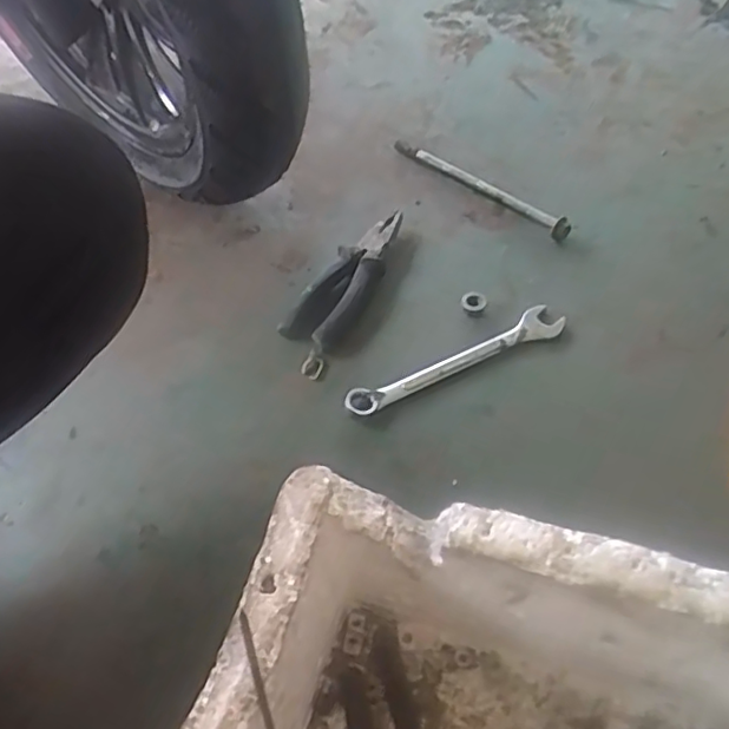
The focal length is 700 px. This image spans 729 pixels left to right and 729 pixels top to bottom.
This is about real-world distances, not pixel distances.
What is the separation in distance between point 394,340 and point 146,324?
23.3 cm

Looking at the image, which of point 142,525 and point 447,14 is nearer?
point 142,525

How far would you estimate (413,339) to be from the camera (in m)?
0.591

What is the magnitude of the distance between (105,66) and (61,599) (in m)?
0.490

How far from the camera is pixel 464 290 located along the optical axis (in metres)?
0.625

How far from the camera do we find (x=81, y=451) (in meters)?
0.560

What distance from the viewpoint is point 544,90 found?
797mm

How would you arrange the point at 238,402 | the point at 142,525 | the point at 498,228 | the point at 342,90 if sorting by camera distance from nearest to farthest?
the point at 142,525
the point at 238,402
the point at 498,228
the point at 342,90

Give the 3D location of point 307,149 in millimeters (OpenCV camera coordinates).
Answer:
(-64, -241, 778)

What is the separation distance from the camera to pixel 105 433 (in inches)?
22.43

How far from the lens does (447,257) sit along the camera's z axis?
0.662 m

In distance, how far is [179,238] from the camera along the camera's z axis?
2.272ft

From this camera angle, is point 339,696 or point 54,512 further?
point 54,512

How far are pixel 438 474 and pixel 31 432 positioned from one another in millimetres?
335

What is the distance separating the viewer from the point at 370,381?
22.14 inches

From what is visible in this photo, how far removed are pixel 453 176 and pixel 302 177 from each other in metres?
0.161

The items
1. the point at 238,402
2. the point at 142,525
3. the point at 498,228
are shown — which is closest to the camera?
the point at 142,525

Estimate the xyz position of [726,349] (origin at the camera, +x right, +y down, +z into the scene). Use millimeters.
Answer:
(299, -12, 575)

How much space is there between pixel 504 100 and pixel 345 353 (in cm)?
39.7

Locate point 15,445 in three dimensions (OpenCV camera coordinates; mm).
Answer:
(-282, 65, 561)

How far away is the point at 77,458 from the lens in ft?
1.824

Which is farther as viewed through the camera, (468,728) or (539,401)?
(539,401)

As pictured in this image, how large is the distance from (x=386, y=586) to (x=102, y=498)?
0.841 ft
